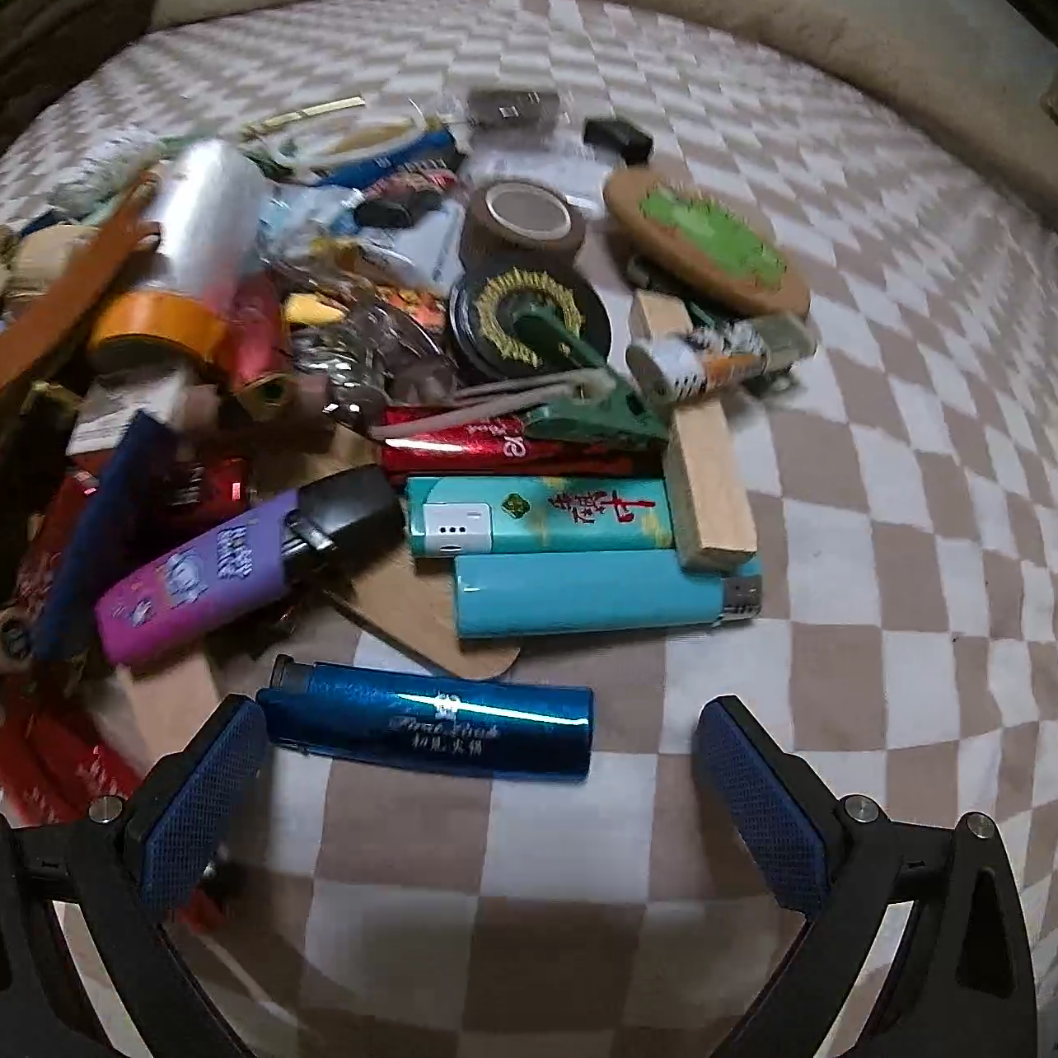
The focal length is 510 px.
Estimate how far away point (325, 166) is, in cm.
19.5
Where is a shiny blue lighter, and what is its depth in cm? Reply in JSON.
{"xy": [431, 720], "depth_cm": 11.7}
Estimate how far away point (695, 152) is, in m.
0.229
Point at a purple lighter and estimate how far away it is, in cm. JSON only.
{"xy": [192, 584], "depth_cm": 11.4}
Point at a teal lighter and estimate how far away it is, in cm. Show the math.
Location: (596, 592)
Endpoints: (606, 552), (609, 632)
Span in the image = √((609 − 606)² + (632 − 552)²) = 80 px
Physical span ≈ 2.1 cm
Depth = focal length × physical span ÷ span in the image = 510 × 2.1 ÷ 80 = 13.4 cm
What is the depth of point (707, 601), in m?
0.129
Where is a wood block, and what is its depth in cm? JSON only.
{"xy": [699, 456], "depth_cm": 13.2}
